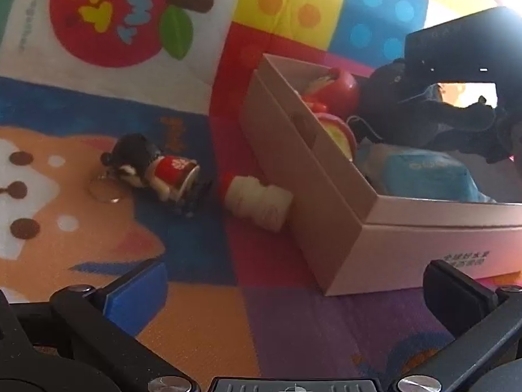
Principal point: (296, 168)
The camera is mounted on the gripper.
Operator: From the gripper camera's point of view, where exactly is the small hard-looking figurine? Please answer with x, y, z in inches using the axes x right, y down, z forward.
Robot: (-3.1, 0.2, 9.3)
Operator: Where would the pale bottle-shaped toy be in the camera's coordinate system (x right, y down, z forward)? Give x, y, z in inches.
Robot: (-0.8, 1.0, 10.0)
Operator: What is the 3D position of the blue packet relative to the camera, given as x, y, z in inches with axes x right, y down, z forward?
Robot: (3.4, 0.4, 10.7)
